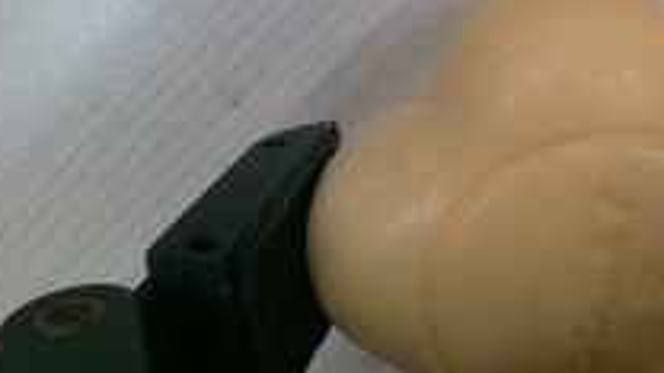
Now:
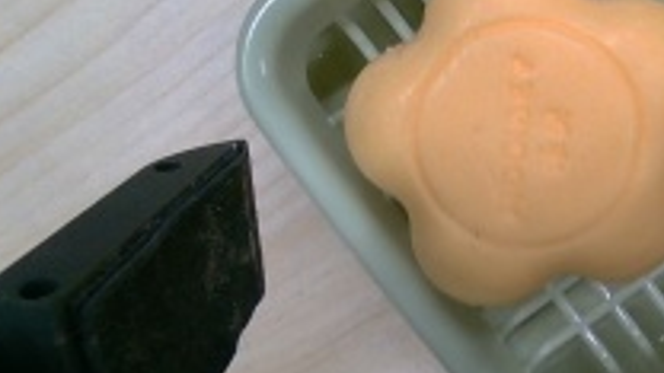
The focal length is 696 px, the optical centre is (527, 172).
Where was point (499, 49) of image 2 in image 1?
moved
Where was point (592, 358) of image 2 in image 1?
out of view
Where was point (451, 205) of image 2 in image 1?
moved
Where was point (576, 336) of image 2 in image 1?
out of view
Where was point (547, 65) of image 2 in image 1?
moved
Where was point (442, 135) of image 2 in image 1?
moved
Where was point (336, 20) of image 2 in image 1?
out of view
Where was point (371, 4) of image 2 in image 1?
out of view
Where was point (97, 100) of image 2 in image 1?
out of view
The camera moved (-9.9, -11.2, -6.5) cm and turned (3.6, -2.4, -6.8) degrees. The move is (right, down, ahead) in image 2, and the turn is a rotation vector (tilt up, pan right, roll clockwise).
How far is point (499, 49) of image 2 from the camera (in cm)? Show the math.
Match in image 1: it moved, so can't triangulate
Depth by eye ≈ 11.3 cm
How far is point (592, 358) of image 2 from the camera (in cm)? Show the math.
Match in image 1: out of view, so can't triangulate
Depth by eye ≈ 15.6 cm
